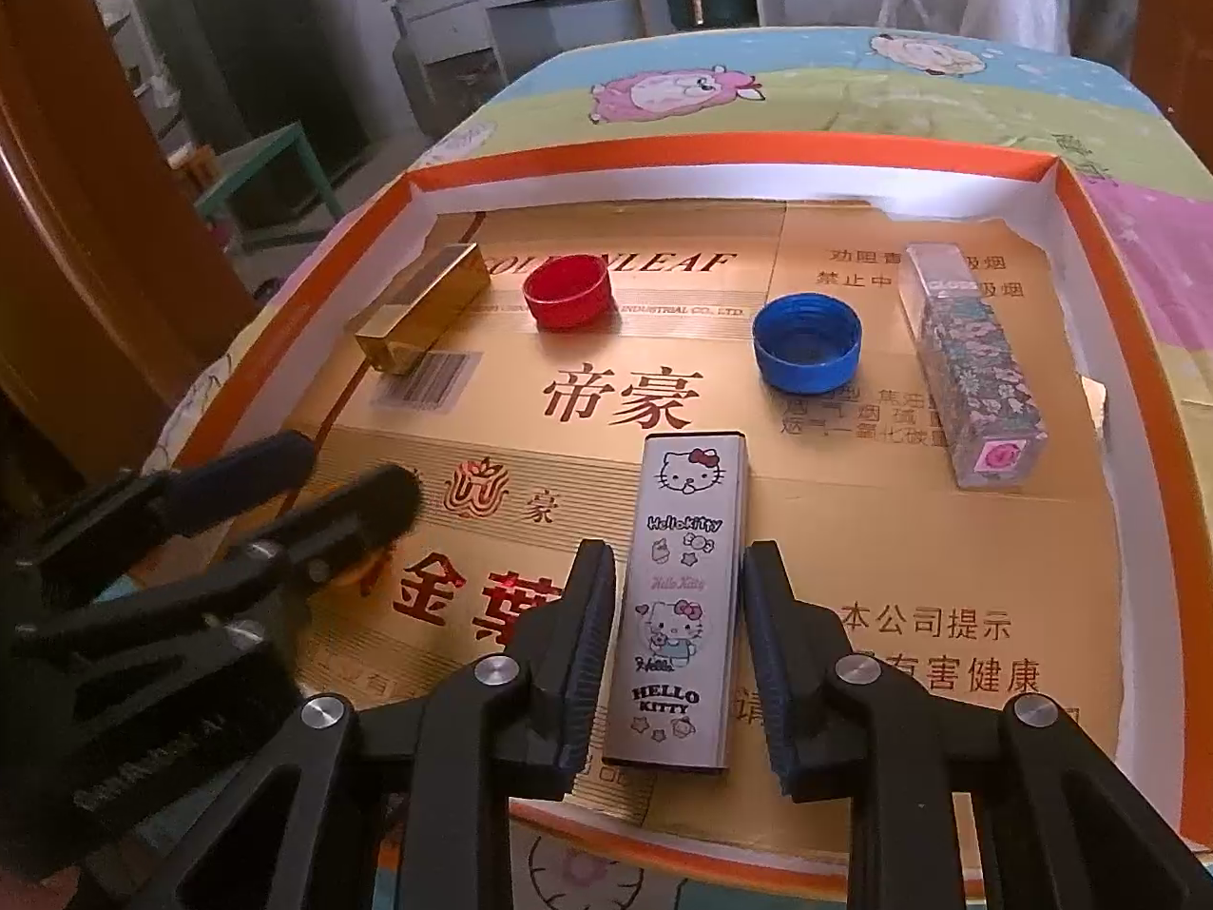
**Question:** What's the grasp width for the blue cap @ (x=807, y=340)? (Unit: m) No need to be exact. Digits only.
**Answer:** 0.03

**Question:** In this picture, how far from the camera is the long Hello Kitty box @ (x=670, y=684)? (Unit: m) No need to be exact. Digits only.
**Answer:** 0.11

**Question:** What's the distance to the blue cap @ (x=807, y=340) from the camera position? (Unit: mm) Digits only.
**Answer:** 165

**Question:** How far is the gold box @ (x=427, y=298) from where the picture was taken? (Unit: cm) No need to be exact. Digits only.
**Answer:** 20

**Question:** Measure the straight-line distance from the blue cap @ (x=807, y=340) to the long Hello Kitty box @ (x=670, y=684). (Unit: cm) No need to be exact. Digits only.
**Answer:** 10

